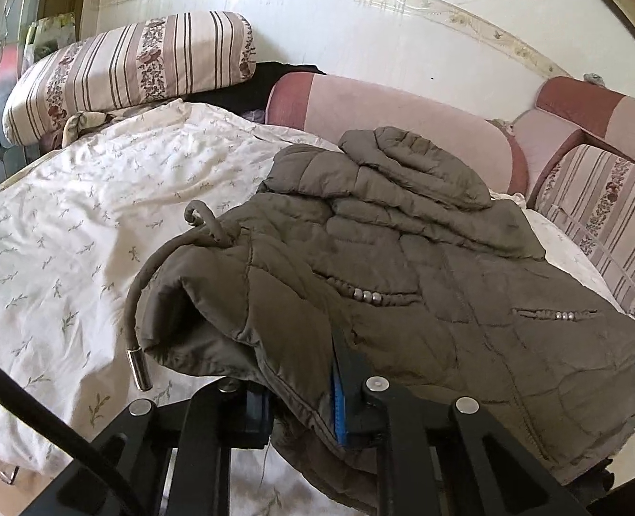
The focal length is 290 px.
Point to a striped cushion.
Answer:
[615,229]

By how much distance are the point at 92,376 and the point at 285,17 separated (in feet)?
3.49

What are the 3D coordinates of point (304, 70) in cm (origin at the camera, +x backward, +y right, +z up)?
(-77.3, -3.5, 57.7)

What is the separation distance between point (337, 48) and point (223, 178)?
700 millimetres

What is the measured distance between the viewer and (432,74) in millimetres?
832

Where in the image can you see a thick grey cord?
(131, 307)

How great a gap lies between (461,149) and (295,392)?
0.82m

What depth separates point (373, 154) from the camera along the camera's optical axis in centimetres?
44.6

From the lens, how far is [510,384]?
18.8 centimetres

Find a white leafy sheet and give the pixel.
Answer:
(43,243)

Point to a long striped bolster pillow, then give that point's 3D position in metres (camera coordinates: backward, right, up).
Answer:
[129, 71], at (-0.503, -0.458, 0.460)

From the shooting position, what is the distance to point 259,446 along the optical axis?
0.07 meters

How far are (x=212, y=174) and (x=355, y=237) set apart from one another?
10.99 inches

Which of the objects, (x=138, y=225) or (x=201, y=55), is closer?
(x=138, y=225)

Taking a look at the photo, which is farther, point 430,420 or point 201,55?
point 201,55

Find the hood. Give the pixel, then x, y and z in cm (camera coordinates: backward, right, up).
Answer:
(415, 161), at (-45.9, 16.7, 16.2)

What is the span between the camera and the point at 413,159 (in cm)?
46.0

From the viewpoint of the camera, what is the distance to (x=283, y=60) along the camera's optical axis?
826 mm

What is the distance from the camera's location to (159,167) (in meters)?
0.46

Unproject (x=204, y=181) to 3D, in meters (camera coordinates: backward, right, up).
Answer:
(-0.430, -0.179, 0.121)

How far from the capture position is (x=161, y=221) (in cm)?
33.1

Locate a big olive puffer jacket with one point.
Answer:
(425, 266)

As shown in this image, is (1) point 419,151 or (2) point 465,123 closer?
(1) point 419,151
